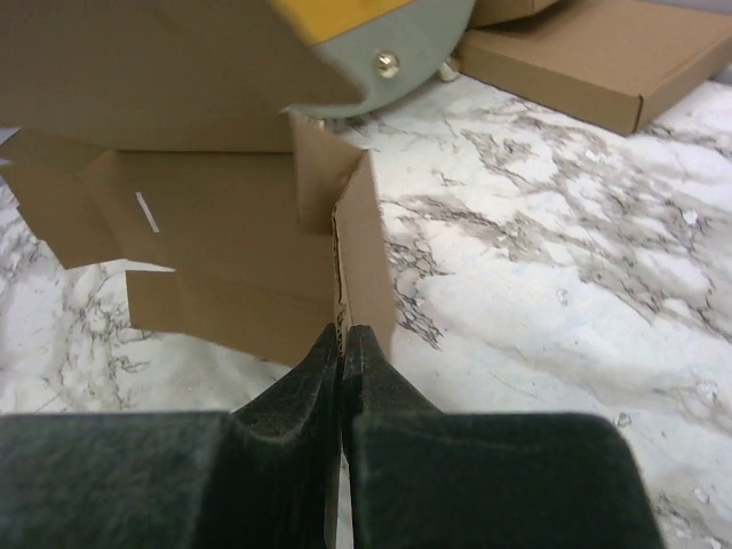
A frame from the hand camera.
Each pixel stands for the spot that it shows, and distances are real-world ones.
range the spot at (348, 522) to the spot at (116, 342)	33.4 centimeters
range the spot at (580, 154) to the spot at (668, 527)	26.0 centimeters
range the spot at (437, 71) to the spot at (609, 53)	15.6 centimeters
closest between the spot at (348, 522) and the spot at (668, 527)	The spot at (348, 522)
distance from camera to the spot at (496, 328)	27.2 centimeters
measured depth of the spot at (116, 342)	34.3 centimeters
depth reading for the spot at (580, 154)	34.9 centimeters
